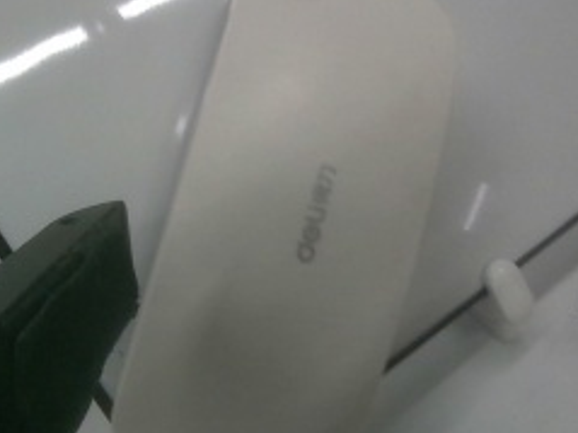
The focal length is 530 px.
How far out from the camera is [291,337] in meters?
0.13

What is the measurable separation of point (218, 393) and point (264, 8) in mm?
94

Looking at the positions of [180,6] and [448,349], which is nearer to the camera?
[180,6]

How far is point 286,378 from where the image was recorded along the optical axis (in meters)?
0.13

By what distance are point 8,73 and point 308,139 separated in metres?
0.07

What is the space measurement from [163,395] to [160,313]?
0.064 feet

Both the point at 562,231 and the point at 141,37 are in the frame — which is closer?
the point at 141,37

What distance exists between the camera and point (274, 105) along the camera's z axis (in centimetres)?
12.8

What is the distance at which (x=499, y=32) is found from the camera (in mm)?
170

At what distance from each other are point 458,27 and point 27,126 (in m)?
0.13

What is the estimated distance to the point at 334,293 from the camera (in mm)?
137

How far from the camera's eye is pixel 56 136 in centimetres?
13.2

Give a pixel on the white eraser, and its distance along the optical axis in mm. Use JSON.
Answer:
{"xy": [301, 264], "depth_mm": 133}

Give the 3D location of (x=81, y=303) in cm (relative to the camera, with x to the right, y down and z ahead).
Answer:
(-2.9, 1.2, 7.6)

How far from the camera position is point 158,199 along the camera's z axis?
5.50 inches

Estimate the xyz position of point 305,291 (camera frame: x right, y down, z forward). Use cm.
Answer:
(0.4, 1.9, 13.4)

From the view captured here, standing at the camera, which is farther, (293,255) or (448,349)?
(448,349)

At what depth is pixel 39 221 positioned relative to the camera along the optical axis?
13.3 cm
